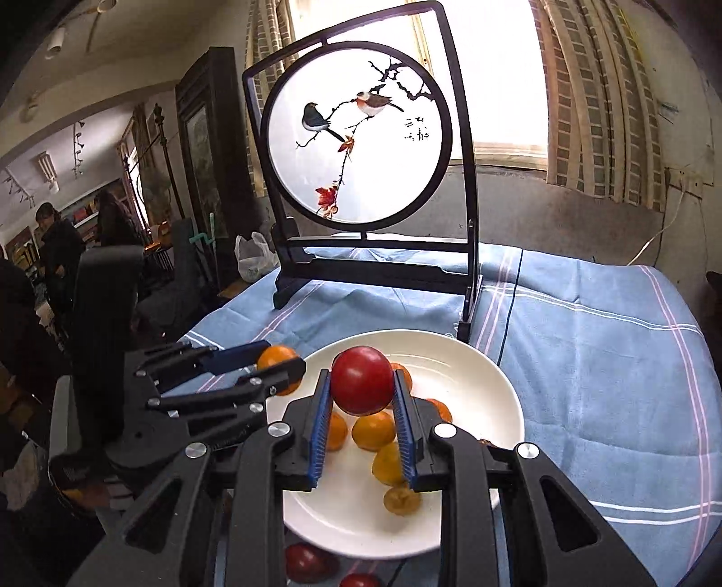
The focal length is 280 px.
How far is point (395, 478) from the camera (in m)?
0.188
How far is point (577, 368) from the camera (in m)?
0.259
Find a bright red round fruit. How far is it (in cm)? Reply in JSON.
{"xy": [362, 375], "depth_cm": 10.8}
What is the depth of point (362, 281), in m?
0.466
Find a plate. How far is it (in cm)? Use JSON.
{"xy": [342, 516], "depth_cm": 18.3}
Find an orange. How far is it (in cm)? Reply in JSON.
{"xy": [374, 430], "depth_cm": 22.5}
